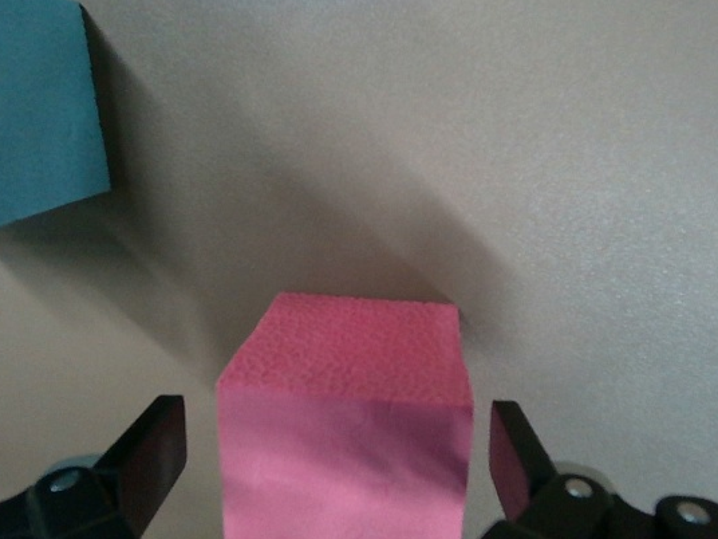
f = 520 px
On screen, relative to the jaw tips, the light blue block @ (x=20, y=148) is higher.
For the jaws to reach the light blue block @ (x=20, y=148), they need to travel 81 millimeters left, 86 millimeters up and 22 millimeters back.
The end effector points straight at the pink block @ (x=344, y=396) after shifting 4 millimeters right and 29 millimeters up.
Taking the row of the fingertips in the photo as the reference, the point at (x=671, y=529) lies below it.
